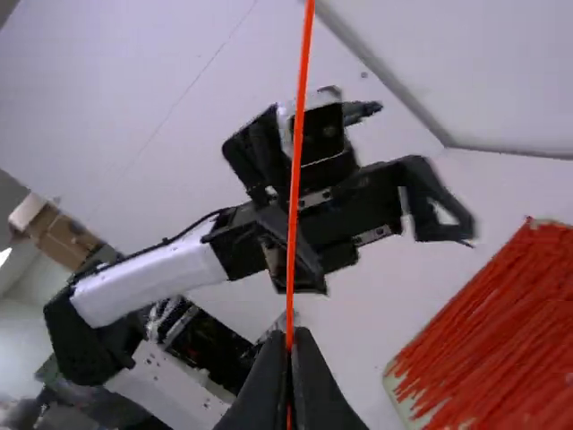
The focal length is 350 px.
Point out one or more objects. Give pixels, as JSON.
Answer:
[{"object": "tie", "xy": [295, 162]}]

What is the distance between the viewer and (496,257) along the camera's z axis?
57.1 cm

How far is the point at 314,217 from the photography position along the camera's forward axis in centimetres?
27.9

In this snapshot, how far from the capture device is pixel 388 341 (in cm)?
65.5

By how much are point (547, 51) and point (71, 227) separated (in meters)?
2.91

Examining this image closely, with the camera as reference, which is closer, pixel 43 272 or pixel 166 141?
pixel 166 141

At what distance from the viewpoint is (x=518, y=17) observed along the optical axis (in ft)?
1.54

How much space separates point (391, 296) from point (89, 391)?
1059mm

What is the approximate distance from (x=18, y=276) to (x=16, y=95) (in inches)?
184.08

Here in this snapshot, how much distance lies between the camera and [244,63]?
32.67 inches

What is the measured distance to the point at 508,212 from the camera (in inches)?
24.61

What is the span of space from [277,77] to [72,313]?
0.68 meters

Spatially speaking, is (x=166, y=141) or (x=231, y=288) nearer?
(x=166, y=141)

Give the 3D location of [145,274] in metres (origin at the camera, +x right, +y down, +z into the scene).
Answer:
(-0.154, 0.060, 0.379)

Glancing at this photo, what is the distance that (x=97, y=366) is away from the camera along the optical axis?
40.9 centimetres

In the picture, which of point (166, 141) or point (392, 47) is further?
point (166, 141)

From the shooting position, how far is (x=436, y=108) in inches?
33.73

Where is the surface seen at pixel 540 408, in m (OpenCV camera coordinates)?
(0.282, 0.212, 0.389)
